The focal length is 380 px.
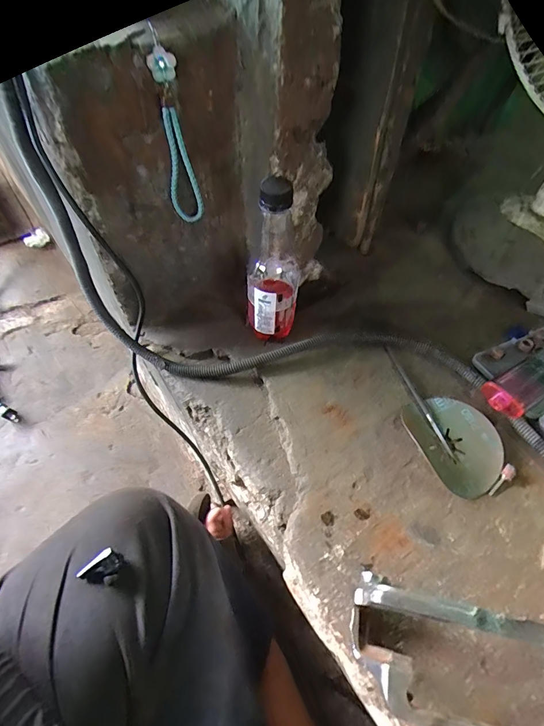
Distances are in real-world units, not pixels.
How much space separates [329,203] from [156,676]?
0.562 meters

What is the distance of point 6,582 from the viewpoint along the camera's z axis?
334 mm

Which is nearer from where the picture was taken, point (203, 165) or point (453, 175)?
point (203, 165)

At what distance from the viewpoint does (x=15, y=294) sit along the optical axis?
35.48 inches

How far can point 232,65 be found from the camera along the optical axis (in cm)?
35.4

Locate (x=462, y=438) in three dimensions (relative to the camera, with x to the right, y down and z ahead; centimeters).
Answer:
(20.5, 8.2, 41.2)

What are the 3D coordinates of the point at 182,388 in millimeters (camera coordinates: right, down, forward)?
(-109, 31, 465)

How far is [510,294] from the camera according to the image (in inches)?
20.95

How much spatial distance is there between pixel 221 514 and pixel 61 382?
0.439m

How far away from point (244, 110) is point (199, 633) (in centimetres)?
49.6

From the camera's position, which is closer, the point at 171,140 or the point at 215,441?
the point at 171,140

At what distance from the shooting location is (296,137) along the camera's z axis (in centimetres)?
39.0

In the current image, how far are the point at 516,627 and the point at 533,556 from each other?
0.115 metres

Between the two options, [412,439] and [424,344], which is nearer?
[412,439]

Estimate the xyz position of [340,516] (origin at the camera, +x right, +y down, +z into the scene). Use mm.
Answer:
(65, 146, 364)

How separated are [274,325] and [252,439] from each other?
0.442 ft

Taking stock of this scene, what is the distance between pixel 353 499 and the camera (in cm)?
37.4

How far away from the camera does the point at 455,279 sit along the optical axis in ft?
1.831

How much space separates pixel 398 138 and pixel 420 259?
0.200 meters

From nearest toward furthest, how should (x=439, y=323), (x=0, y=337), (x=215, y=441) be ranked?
1. (x=215, y=441)
2. (x=439, y=323)
3. (x=0, y=337)

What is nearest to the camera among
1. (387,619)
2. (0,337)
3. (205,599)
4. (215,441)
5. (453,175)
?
(387,619)

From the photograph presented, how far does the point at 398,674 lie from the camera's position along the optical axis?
0.257 m

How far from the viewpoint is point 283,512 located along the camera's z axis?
0.381 m
